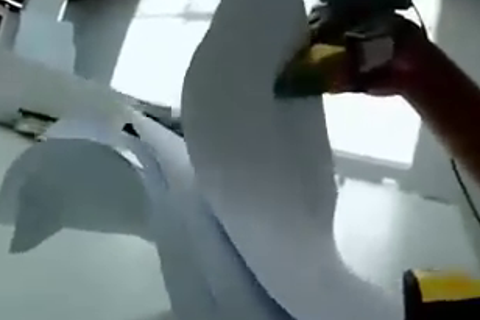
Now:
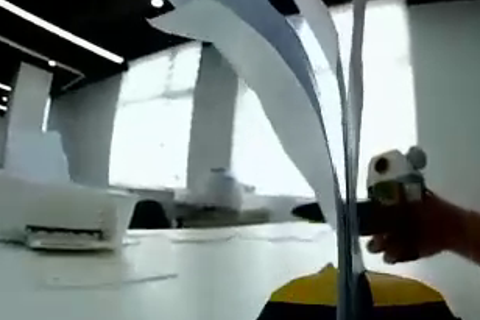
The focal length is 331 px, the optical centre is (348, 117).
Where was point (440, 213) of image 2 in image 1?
moved
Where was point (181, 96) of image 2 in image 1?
[200, 18]
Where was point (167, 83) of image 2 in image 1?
[188, 3]
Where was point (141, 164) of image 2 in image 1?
[145, 78]
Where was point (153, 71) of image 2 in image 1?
out of view
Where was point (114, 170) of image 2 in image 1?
[118, 80]
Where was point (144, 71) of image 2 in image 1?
out of view
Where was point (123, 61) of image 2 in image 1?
out of view
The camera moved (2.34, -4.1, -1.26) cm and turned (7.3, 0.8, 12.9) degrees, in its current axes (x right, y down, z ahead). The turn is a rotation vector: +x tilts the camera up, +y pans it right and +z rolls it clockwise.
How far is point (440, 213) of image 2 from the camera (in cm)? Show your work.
Same point in image 1: it moved, so can't triangulate
Estimated depth ~ 41.5 cm
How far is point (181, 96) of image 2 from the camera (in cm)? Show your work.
Same point in image 1: (200, 18)
Lens distortion: too large to triangulate
Estimated depth ~ 305.8 cm
